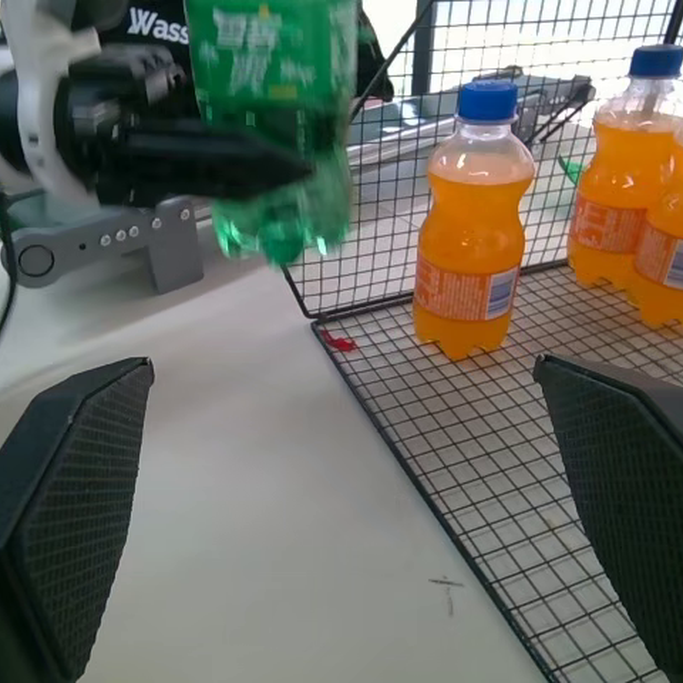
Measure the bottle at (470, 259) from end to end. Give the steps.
Real size ≈ 15.8 cm
Edges: (458, 359), (492, 80)
Size in pixels = √((492 - 458)² + (359 - 80)²) = 281 px
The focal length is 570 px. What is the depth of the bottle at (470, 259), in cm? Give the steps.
Distance = focal length · real size / size in pixels = 570 · 15.8 / 281 = 32.0 cm
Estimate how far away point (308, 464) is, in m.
0.290
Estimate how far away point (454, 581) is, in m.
0.233
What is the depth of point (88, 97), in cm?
22.9
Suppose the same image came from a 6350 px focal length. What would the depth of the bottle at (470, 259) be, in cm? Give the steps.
Distance = focal length · real size / size in pixels = 6350 · 15.8 / 281 = 357.0 cm
